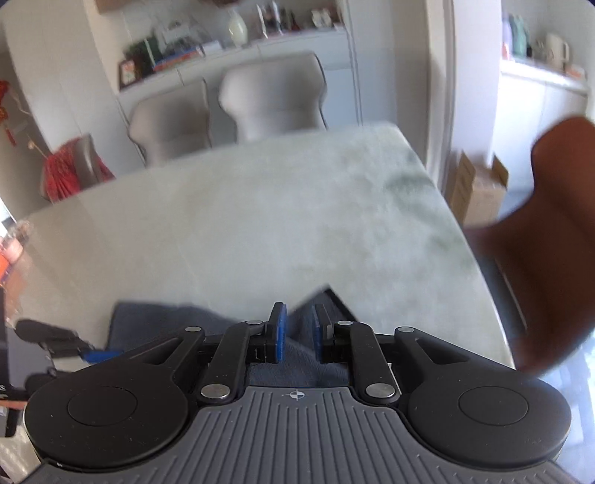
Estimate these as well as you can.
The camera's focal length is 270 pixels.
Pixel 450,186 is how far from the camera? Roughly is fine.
Its depth is about 131 cm.

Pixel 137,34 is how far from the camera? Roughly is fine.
Its depth is about 116 cm.

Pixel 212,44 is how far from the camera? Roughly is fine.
Its depth is about 118 cm.

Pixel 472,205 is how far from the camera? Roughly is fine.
Its depth is about 114 cm.

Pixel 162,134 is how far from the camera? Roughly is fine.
Its depth is about 115 cm.

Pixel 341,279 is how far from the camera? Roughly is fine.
Its depth is about 34 cm.

